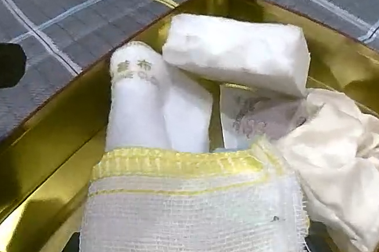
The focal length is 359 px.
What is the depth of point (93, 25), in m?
0.287
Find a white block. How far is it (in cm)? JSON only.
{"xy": [237, 55], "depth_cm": 16.4}
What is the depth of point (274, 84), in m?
0.172
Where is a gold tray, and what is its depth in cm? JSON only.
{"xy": [8, 200], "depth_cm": 17.5}
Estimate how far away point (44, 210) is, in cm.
18.4
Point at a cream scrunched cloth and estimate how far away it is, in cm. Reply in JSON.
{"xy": [350, 171], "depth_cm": 13.5}
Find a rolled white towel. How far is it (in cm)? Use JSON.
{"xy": [138, 107], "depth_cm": 16.6}
